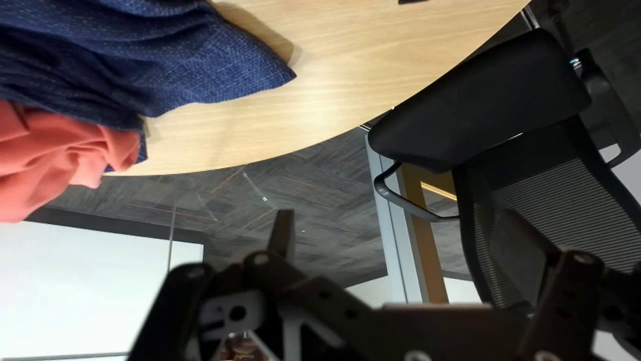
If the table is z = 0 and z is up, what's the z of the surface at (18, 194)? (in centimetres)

10.1cm

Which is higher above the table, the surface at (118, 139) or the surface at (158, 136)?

The surface at (118, 139)

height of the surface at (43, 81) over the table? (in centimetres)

5.8cm

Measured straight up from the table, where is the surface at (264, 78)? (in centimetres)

2.4cm

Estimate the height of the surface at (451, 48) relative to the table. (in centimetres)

0.0cm

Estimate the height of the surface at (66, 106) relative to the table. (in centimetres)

7.0cm

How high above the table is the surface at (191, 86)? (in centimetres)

1.9cm

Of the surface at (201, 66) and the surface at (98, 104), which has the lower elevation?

The surface at (201, 66)

